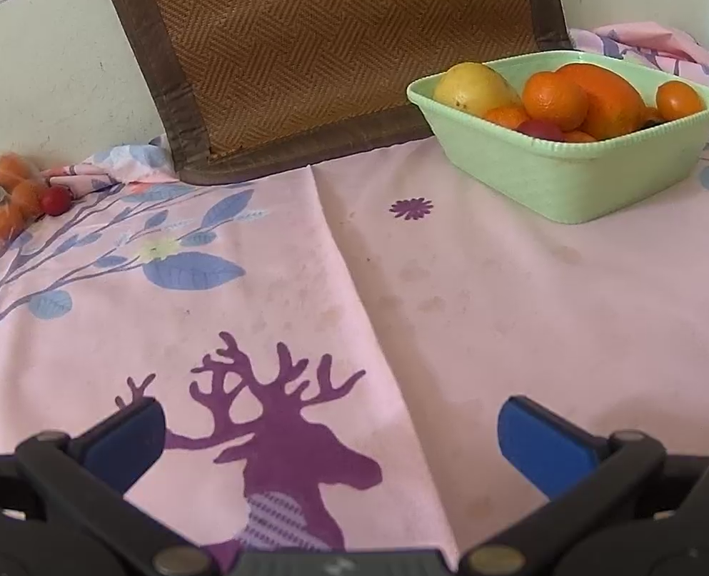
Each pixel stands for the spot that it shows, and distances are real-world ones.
The segment joining the spot at pixel [446, 331] and the spot at pixel [41, 104] has a length of 42.8 cm.
The distance from the camera to the spot at pixel [41, 104] is 41.5 cm.
In camera coordinates, the spot at pixel [71, 134] has a depth of 44.0 cm.
The segment joining the spot at pixel [268, 462] and the spot at pixel [572, 320] has a length of 13.6 cm.
The spot at pixel [268, 462] sits 18.5 cm from the camera.
Depth-wise, of the spot at pixel [439, 88] and the spot at pixel [446, 331], the nearer is the spot at pixel [446, 331].
